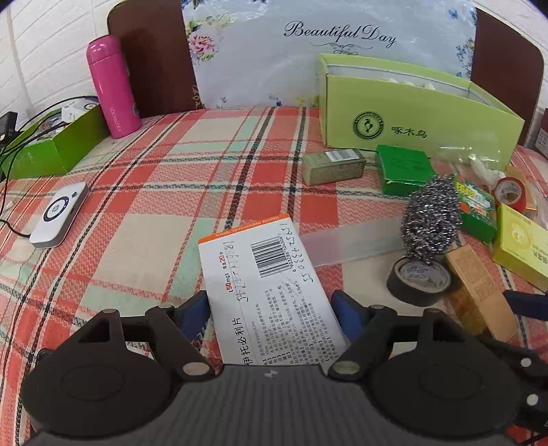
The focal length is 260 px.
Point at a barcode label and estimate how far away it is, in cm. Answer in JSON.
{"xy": [271, 256], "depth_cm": 14.9}
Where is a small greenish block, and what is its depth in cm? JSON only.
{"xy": [404, 169], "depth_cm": 22.0}
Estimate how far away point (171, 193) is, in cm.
24.3
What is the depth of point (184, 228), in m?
0.21
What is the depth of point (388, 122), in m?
0.24
